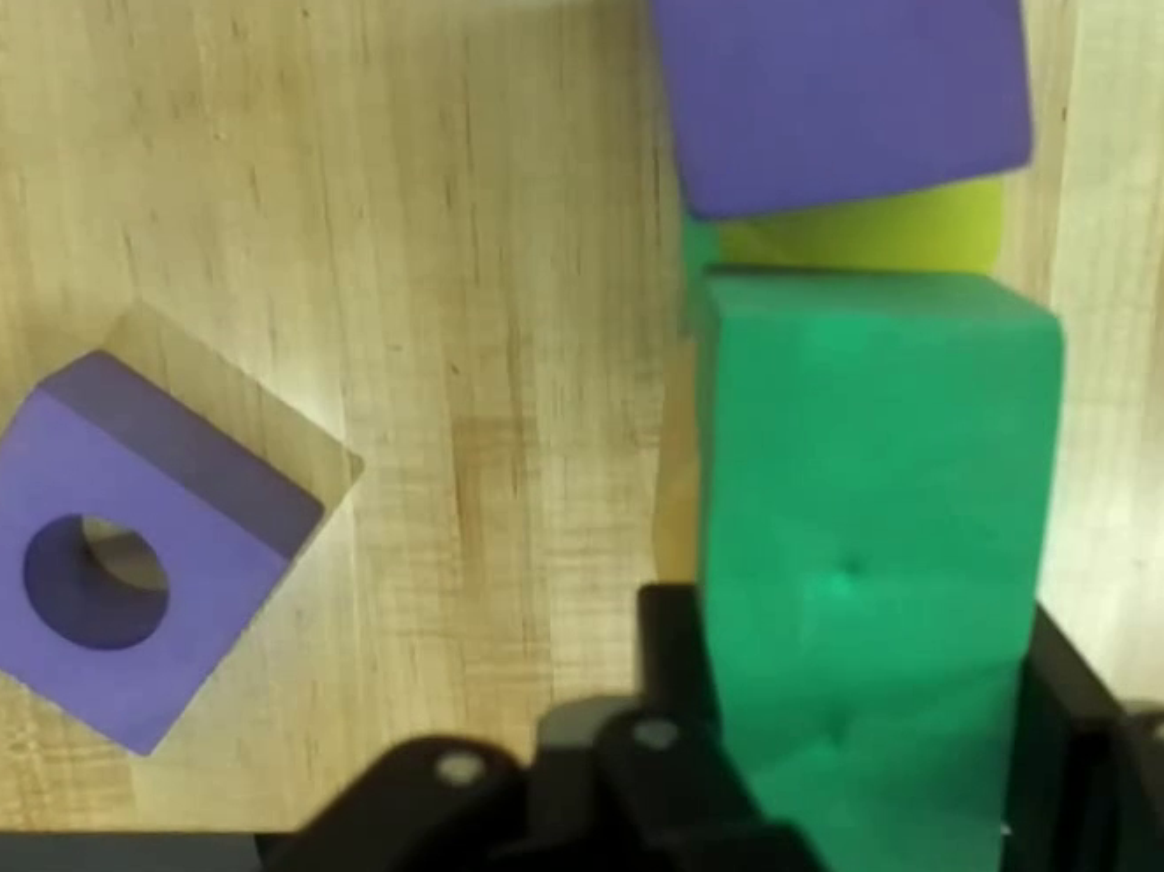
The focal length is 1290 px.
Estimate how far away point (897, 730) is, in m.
0.15
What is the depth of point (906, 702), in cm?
15.0
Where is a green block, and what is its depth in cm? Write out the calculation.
Location: (876, 373)
Endpoints: (702, 597), (1033, 607)
Apparent span = sqrt((1033 - 702)**2 + (607 - 597)**2) = 331 px
Actual span ~ 3.7 cm
Distance = focal length * actual span / apparent span = 1290 * 3.7 / 331 = 14.4 cm
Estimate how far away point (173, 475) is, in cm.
32.1
